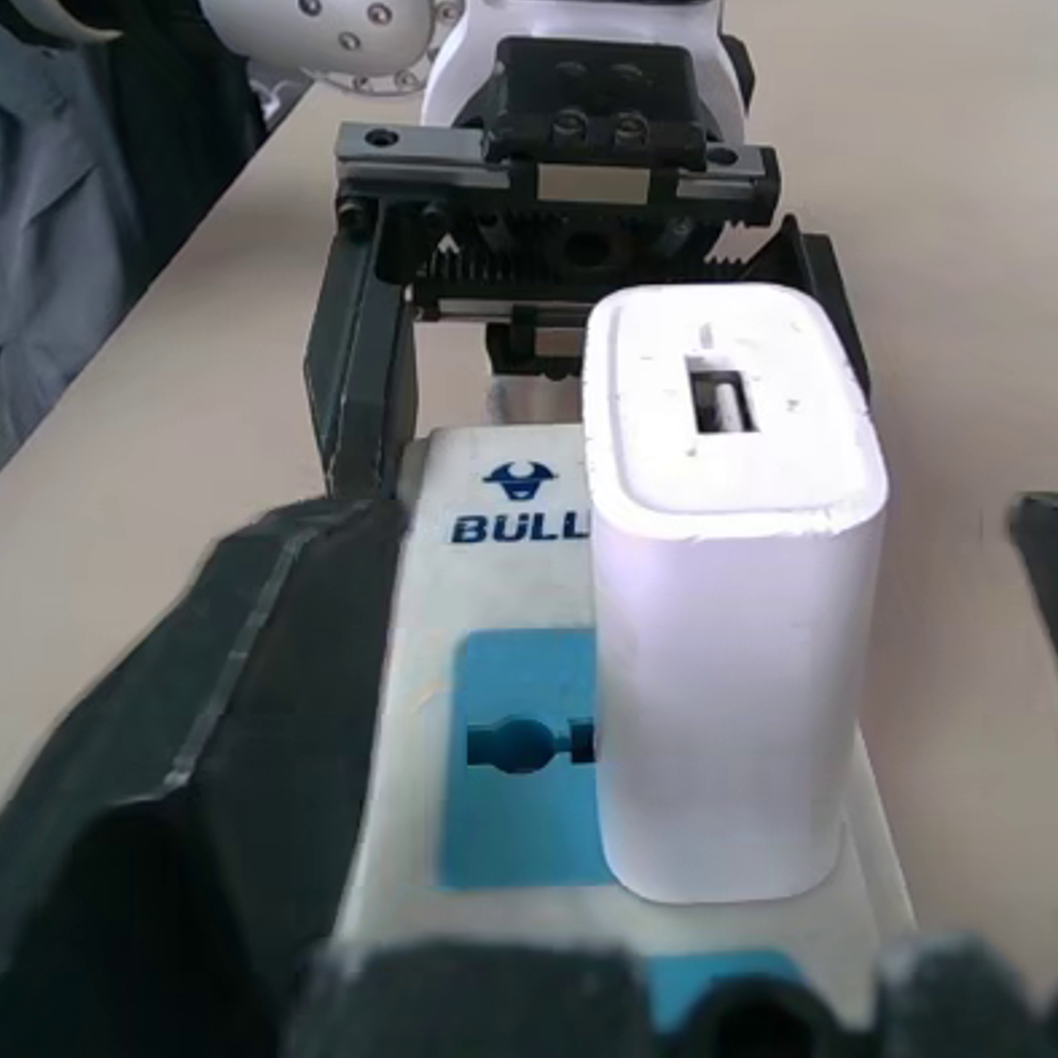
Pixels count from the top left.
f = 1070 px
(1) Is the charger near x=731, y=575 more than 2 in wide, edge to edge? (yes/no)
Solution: No
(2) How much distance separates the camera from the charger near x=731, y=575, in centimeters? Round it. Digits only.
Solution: 9
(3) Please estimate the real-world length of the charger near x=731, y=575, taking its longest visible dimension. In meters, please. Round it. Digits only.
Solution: 0.06
